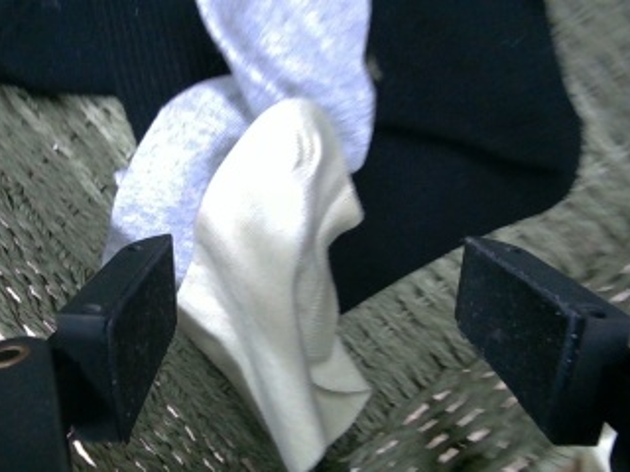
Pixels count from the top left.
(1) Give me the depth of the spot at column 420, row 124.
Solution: approx. 17.4 cm
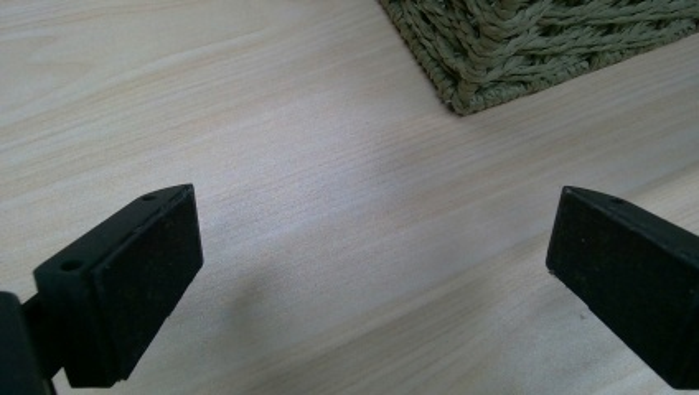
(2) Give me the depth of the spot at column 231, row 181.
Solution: approx. 12.3 cm
